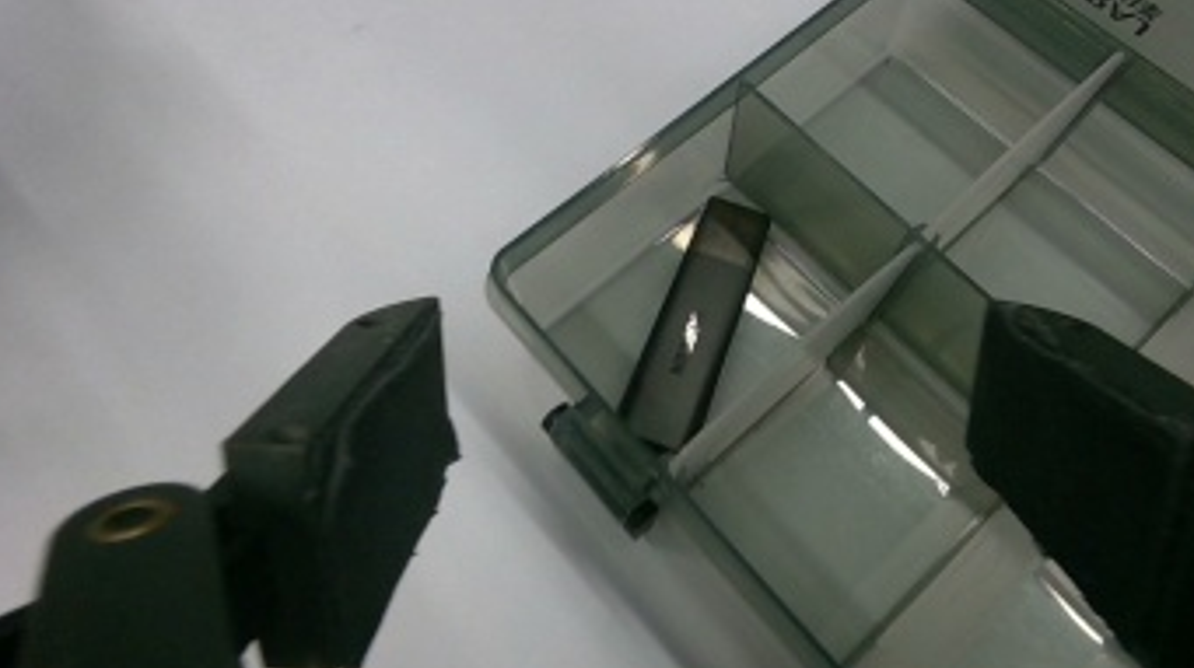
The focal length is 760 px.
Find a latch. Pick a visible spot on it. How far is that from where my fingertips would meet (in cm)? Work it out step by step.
Where the fingertips would meet: pixel (702, 343), depth ≈ 11.2 cm
Latch: pixel (604, 466), depth ≈ 13.1 cm
Ahead = object depth - fingertip depth = 13.1 - 11.2 = 1.9 cm
Right of the fingertips ≈ -1.5 cm
Down from the fingertips ≈ 2.2 cm
Distance = √(ahead² + right² + down²) = √(1.9² + (-1.5)² + 2.2²) = 3.3 cm
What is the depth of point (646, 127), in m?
0.20
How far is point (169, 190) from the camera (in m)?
0.19
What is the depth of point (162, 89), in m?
0.20
